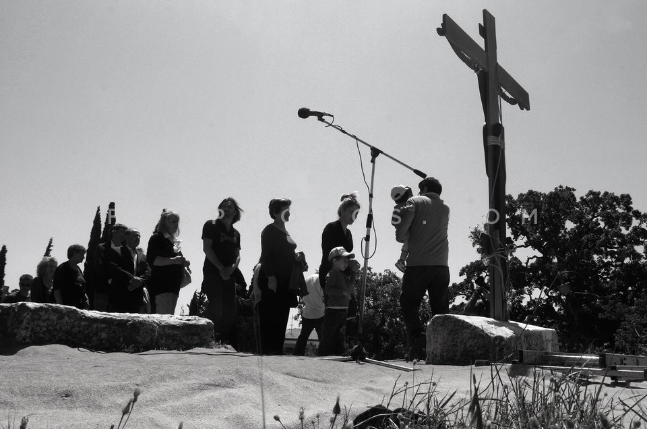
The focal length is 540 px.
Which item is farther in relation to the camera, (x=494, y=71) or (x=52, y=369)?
(x=494, y=71)

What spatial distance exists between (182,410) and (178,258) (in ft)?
12.6

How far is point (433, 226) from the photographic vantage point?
16.2 feet

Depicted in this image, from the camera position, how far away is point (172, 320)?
15.6 ft

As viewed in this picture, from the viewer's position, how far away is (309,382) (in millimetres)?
2592

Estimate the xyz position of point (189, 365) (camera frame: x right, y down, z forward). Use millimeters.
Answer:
(-685, 772, 2764)

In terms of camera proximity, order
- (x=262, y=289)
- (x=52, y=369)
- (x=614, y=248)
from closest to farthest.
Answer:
1. (x=52, y=369)
2. (x=262, y=289)
3. (x=614, y=248)

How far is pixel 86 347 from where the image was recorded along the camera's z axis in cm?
430

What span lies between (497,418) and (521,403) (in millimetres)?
94

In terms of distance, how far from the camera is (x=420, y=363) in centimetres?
447

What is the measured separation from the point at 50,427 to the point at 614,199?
116 feet

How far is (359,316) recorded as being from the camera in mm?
5023

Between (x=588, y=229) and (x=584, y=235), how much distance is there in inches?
42.8

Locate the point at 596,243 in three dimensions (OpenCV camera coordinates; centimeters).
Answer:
(1519, 163, 3006)

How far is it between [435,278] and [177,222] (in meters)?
2.80

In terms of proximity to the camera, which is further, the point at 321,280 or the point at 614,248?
the point at 614,248

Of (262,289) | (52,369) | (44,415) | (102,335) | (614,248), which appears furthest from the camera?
(614,248)

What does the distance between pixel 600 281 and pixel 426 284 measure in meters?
27.6

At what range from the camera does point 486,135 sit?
5398 millimetres

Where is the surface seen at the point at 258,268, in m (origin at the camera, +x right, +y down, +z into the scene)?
(-0.67, 0.56, 5.55)

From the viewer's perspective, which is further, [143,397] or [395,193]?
[395,193]

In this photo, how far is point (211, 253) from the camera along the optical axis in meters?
5.43

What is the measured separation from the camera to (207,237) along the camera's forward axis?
549 centimetres
